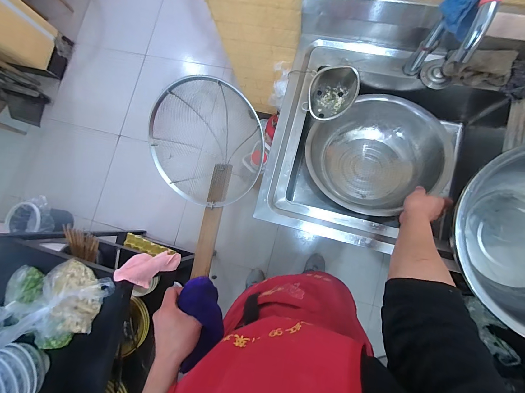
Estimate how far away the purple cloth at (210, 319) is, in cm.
43.9
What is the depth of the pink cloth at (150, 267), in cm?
79.3
